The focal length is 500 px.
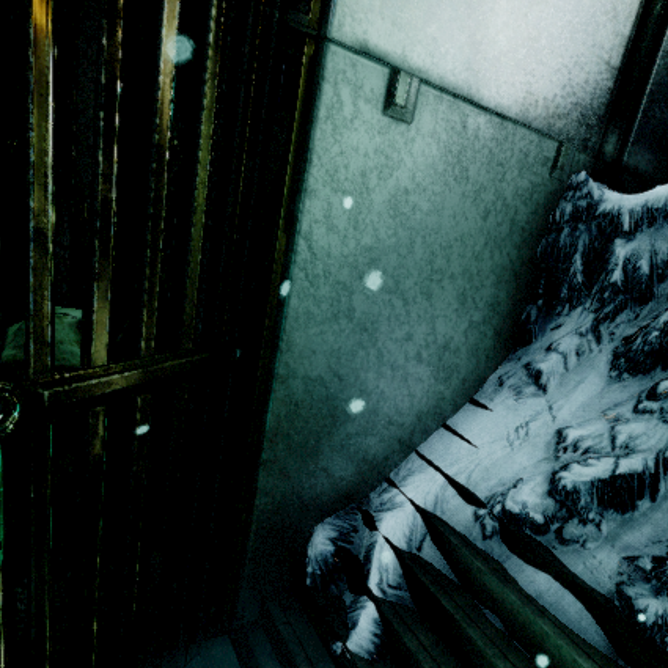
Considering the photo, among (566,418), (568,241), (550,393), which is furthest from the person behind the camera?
(568,241)

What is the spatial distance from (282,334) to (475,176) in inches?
44.2

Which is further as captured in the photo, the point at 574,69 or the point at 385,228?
the point at 574,69

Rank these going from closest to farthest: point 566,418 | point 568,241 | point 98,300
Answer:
point 98,300 → point 566,418 → point 568,241

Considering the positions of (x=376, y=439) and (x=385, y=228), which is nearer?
(x=385, y=228)

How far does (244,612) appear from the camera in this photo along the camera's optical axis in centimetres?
242

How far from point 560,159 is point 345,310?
4.44ft

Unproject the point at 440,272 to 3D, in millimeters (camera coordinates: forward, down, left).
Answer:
(2362, -279, -512)

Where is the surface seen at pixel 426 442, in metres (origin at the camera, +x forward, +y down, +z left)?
(2.64, 0.59, -0.51)

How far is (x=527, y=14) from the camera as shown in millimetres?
2176

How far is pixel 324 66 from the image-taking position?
6.14ft

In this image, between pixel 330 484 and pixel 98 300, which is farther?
pixel 330 484

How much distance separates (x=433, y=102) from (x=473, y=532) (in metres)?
1.83

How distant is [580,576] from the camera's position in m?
1.75

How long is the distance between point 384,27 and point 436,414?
172cm

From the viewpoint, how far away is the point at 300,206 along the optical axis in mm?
1973

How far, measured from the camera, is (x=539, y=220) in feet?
8.38

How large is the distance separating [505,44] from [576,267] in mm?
1034

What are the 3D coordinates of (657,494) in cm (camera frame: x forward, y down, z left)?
(170, 59, -121)

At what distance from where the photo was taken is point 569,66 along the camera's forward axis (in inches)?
92.7

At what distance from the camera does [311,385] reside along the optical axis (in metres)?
2.22

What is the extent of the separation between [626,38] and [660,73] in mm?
349

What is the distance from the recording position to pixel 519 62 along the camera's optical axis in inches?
87.6
